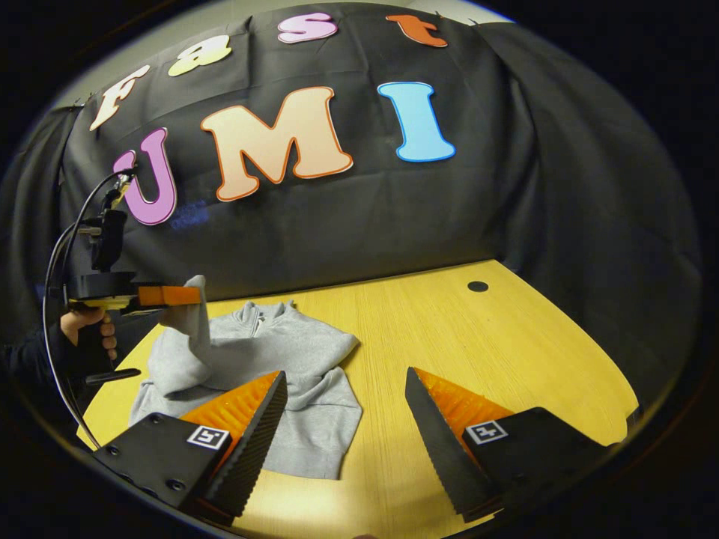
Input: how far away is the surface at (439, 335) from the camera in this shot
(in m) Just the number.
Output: 0.439
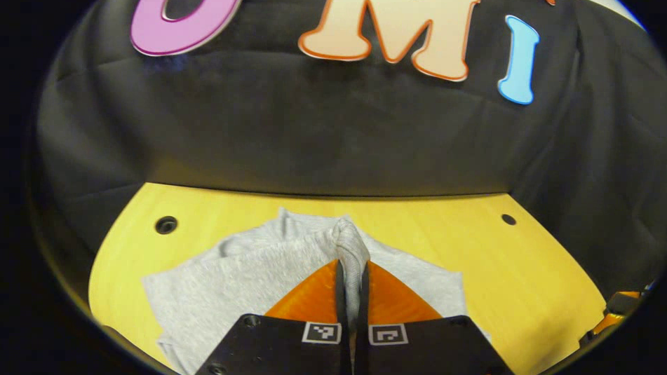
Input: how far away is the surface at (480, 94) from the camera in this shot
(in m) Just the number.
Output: 0.388
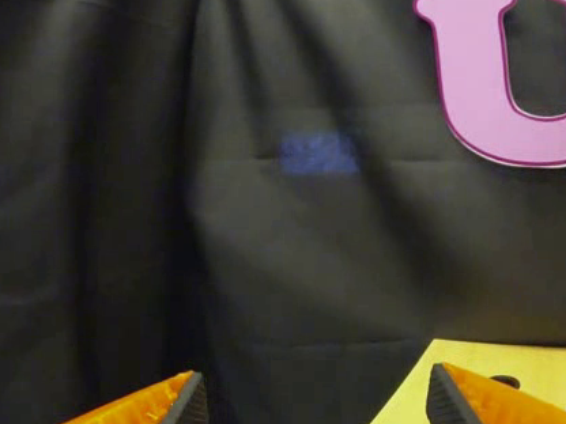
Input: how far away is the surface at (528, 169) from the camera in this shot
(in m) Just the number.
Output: 0.550
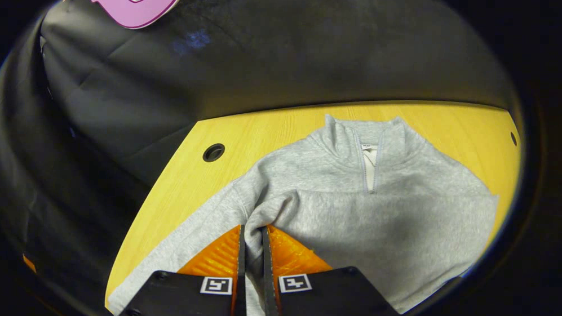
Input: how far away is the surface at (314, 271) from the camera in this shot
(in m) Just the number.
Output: 0.076
